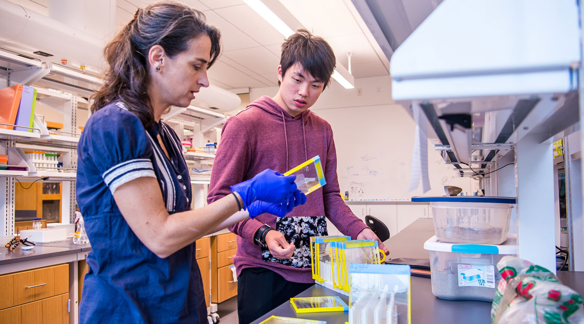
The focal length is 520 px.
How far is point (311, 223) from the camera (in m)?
1.71
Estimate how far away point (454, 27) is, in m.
0.85
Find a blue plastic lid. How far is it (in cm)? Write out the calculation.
Location: (465, 199)
Endpoints: (412, 198), (515, 199)
Span in the image = sqrt((515 - 412)**2 + (199 - 198)**2) = 103 px
Actual span ~ 29.0 cm
Distance = focal length * actual span / span in the image = 520 * 29.0 / 103 = 146.4 cm
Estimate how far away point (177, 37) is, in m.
1.29
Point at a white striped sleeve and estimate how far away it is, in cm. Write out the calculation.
Location: (127, 173)
Endpoints: (103, 180), (151, 164)
Span in the image = sqrt((151 - 103)**2 + (180 - 164)**2) = 51 px
Actual span ~ 11.1 cm
Distance = focal length * actual span / span in the image = 520 * 11.1 / 51 = 113.2 cm
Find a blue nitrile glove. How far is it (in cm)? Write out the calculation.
Location: (266, 187)
Endpoints: (232, 192), (295, 184)
Span in the image = sqrt((295 - 232)**2 + (192 - 184)**2) = 64 px
Actual span ~ 16.6 cm
Distance = focal length * actual span / span in the image = 520 * 16.6 / 64 = 134.9 cm
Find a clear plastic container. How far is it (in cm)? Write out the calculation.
Location: (470, 218)
Endpoints: (412, 200), (509, 222)
Span in the image = sqrt((509 - 412)**2 + (222 - 200)**2) = 99 px
Actual span ~ 27.7 cm
Distance = focal length * actual span / span in the image = 520 * 27.7 / 99 = 145.5 cm
